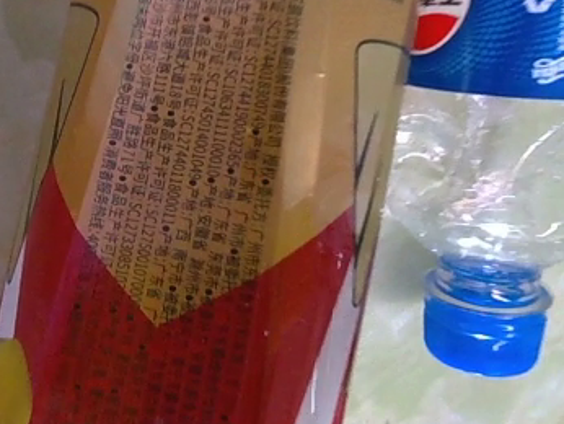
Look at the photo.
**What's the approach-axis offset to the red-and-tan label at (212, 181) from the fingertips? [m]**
roughly 0.01 m

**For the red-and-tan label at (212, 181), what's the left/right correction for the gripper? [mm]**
left 13 mm

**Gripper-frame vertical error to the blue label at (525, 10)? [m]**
up 0.03 m

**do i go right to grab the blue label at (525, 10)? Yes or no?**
yes

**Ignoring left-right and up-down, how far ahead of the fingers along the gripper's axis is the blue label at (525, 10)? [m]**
roughly 0.05 m

